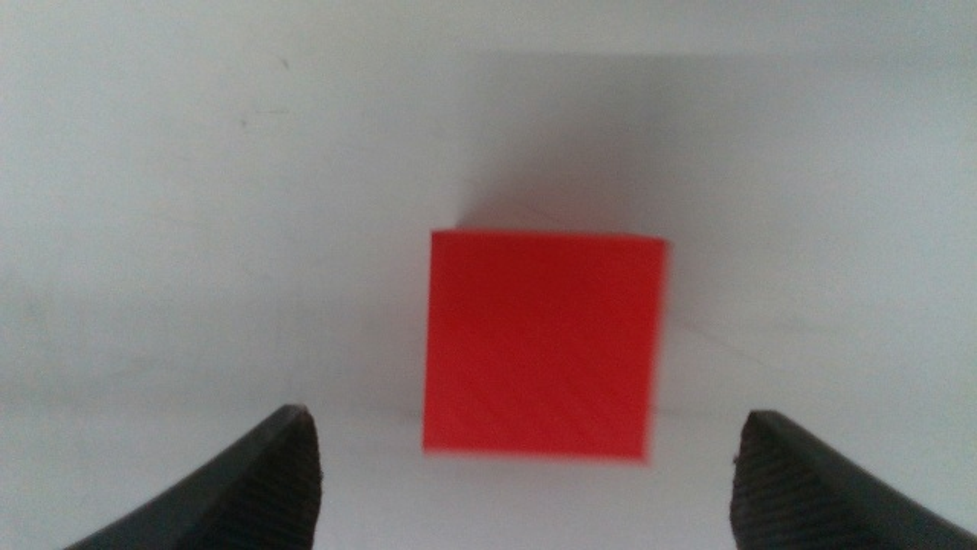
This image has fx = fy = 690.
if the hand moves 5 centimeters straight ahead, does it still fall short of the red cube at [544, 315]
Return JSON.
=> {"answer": false}
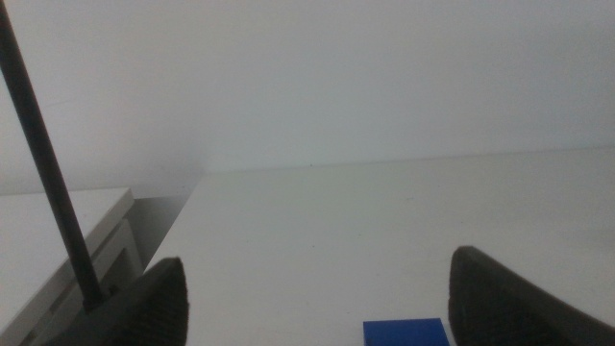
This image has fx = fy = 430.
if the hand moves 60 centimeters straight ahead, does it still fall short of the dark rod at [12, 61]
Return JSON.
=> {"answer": false}
